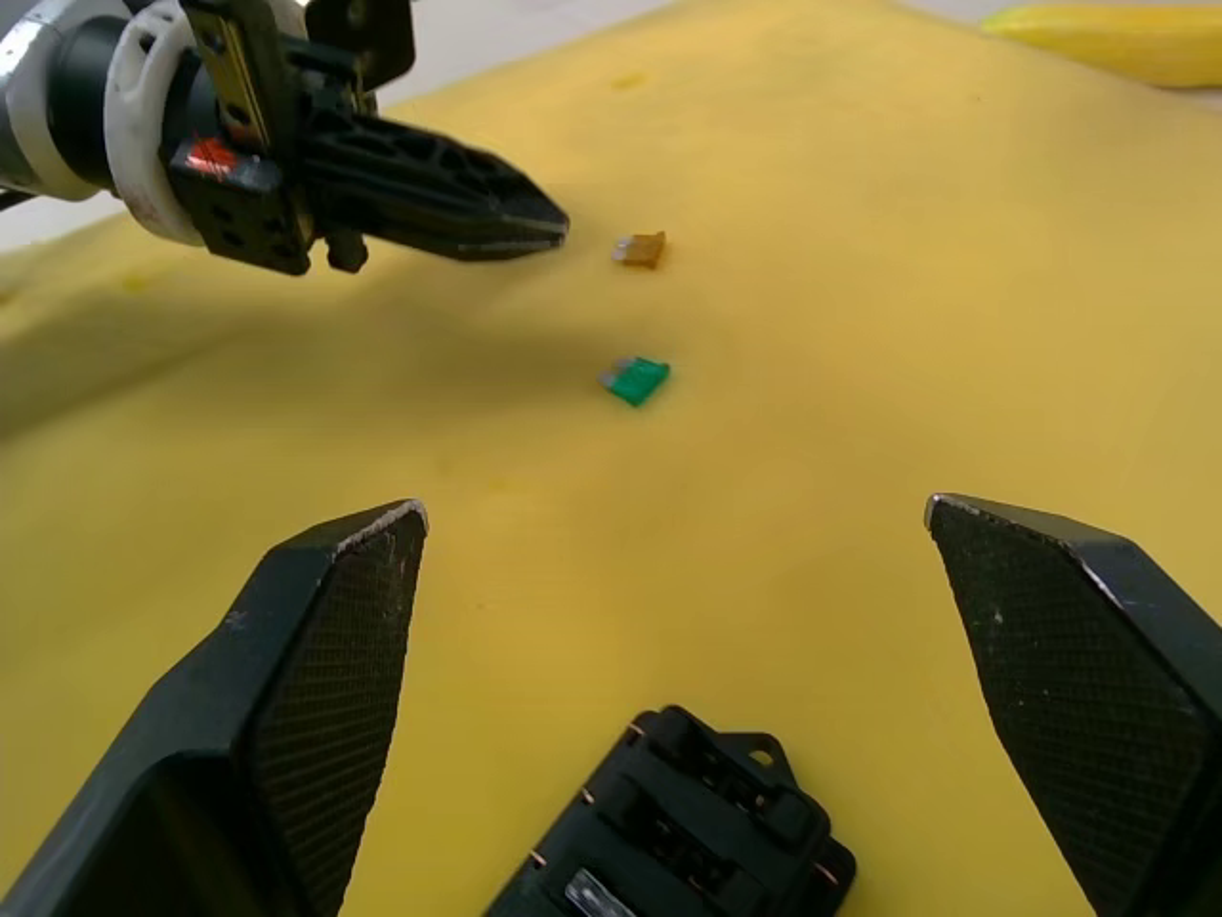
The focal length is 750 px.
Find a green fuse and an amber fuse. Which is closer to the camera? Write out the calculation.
Green fuse: pixel (636, 381), depth: about 24.2 cm
Amber fuse: pixel (644, 249), depth: about 28.8 cm
Comparison: 24.2 < 28.8
Closer: green fuse
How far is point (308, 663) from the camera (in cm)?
6.6
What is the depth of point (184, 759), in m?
0.056
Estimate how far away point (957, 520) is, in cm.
9.8
